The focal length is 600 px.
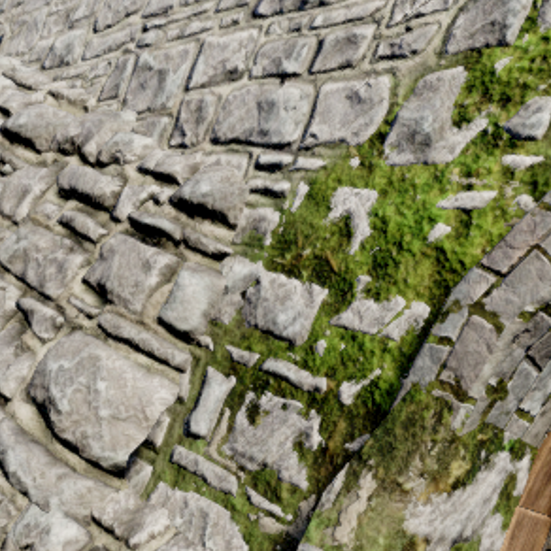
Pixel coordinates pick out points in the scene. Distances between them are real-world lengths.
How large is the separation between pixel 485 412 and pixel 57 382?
2.38 meters

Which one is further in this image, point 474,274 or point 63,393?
point 63,393

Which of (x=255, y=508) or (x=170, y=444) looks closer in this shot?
(x=255, y=508)

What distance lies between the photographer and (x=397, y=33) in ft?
10.4

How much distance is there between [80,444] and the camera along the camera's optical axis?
10.5 ft

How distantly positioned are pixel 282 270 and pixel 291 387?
2.10 feet

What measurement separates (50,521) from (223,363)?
1.16 meters

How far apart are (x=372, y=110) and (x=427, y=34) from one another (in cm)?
41

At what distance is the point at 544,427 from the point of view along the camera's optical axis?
2.27m

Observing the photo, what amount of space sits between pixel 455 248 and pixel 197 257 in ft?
5.26

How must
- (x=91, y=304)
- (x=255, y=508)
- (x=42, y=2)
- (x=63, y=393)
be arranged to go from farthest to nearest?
(x=42, y=2), (x=91, y=304), (x=63, y=393), (x=255, y=508)

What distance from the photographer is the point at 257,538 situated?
2.43 m

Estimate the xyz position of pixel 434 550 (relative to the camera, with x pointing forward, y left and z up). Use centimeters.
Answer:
(191, -55, -95)

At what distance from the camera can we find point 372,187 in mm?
2839

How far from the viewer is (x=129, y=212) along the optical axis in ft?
13.1

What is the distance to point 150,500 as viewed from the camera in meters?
3.04

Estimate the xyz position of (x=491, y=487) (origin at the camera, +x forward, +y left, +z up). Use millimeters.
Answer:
(2103, -822, -805)

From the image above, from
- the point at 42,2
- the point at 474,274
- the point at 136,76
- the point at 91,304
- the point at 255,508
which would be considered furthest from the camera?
the point at 42,2

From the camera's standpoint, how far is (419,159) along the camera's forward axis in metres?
2.70

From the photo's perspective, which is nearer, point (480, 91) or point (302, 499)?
point (302, 499)

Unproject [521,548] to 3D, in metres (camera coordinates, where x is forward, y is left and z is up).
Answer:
(2.33, -1.07, -1.18)

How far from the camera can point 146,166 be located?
420 cm

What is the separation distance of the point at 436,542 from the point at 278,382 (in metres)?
1.08
